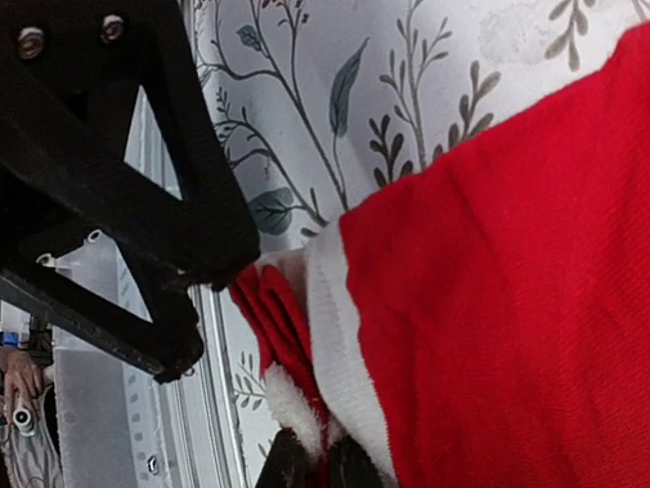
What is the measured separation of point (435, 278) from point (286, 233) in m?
0.060

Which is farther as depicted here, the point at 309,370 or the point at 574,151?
the point at 309,370

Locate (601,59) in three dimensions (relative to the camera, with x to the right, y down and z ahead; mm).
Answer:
(50, -32, 63)

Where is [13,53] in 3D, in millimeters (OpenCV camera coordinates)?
(-57, -34, 61)

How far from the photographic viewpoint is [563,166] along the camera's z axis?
0.211 ft

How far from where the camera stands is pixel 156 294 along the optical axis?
0.378ft

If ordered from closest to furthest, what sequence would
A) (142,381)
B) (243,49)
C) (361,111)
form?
(361,111) → (243,49) → (142,381)

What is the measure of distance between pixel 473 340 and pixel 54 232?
115 mm

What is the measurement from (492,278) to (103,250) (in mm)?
311

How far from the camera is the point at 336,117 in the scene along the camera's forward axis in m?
0.117

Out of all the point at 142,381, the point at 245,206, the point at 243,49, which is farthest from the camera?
the point at 142,381

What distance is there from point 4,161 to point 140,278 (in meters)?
0.059

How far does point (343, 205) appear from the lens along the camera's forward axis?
11.2 centimetres

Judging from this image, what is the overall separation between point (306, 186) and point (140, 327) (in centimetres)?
6.0

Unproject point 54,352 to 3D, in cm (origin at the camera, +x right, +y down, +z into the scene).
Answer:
(-38.6, 16.0, 53.7)

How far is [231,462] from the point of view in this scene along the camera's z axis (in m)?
0.142

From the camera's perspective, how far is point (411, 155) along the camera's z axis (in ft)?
0.316

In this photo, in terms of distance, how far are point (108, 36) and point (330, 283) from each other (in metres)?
0.075

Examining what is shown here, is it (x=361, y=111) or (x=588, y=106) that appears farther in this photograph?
(x=361, y=111)

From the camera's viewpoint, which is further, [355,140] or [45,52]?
[355,140]

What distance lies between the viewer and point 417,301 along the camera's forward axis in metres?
0.081

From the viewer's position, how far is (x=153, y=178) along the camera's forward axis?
229 mm

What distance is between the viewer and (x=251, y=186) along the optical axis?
148 millimetres
